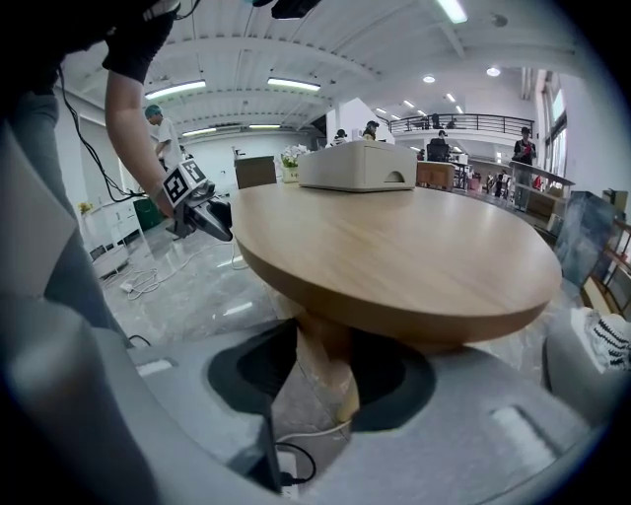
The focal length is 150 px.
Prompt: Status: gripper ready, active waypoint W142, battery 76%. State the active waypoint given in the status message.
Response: Waypoint W142

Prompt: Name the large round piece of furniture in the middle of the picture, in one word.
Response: Table

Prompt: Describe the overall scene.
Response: A wide-angle view shows a large, bright indoor space with a white ceiling and long strip lights. A round wooden table with a pale box on it stands in front of the camera, and a person on the left holds a gripper-like device. Several other people are in the background, near a raised level with a railing.

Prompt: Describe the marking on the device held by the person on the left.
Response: It has a black and white square pattern, like a printed fiducial marker.

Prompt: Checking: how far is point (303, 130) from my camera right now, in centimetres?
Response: 521.3 cm.

